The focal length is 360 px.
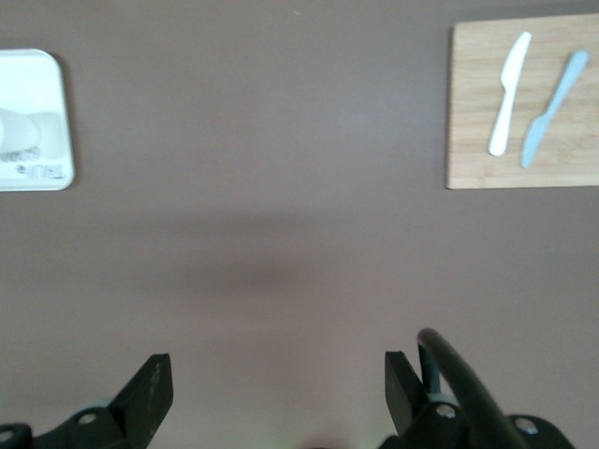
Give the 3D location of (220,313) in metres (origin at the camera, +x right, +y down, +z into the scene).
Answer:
(-0.142, 0.154, 0.634)

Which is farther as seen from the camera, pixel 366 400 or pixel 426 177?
pixel 366 400

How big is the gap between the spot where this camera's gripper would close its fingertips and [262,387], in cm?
54.8

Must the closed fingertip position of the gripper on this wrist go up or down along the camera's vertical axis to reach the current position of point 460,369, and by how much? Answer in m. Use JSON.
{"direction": "up", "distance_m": 0.019}

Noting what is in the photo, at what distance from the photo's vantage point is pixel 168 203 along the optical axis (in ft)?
1.982

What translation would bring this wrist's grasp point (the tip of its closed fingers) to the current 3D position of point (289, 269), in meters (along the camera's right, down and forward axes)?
(-0.009, 0.014, 0.447)

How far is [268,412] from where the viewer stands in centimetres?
66.3

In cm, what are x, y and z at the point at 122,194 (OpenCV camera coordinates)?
(-30.2, -5.4, 60.6)

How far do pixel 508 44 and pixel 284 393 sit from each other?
0.670 metres

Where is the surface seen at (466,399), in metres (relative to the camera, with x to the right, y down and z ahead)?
(0.043, 0.045, 0.093)

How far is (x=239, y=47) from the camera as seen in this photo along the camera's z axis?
21.71 inches

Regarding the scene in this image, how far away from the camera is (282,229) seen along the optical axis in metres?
0.599

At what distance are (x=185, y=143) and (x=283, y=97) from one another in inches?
6.81

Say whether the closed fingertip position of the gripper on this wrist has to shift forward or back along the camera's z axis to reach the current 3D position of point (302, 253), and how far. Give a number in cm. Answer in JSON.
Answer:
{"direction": "forward", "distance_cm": 44.1}

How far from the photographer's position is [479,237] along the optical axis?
580 millimetres

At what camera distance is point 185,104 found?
572mm

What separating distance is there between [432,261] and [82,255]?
1.971 ft

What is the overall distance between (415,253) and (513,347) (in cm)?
23.8

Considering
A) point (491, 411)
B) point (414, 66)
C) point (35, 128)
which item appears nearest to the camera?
point (491, 411)

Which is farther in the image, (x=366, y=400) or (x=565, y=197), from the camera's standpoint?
(x=366, y=400)

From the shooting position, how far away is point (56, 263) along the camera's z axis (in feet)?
2.092

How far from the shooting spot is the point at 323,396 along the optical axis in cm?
65.0

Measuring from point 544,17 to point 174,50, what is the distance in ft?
1.788

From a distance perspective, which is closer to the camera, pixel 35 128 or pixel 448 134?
pixel 448 134

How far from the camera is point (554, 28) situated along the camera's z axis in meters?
0.512

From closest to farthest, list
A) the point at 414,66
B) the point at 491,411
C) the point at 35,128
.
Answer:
1. the point at 491,411
2. the point at 414,66
3. the point at 35,128

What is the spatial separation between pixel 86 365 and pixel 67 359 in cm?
3.7
